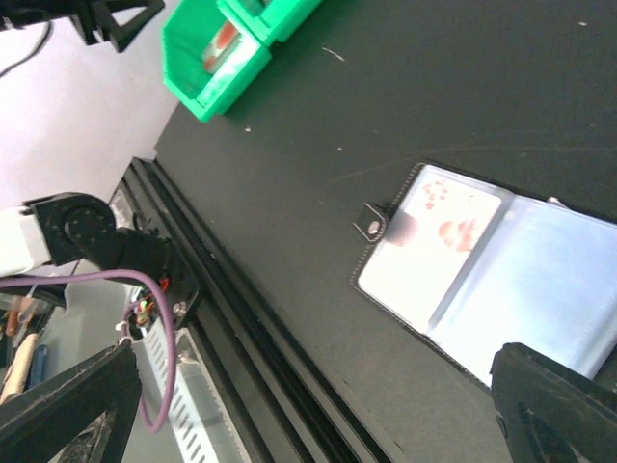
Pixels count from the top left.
Operator: Checking: how far is the surface at column 152, row 81 from my camera right now?
Robot: about 636 millimeters
Operator: Is the surface at column 305, row 278 set back farther from the camera than the surface at column 523, row 92?
Robot: yes
Operator: Between the surface at column 523, row 92 and the surface at column 27, row 90, how far is it?
Robot: about 652 millimeters
Operator: Work out how far the surface at column 201, row 396 is from the camera's viewpoint.
Robot: about 347 millimeters
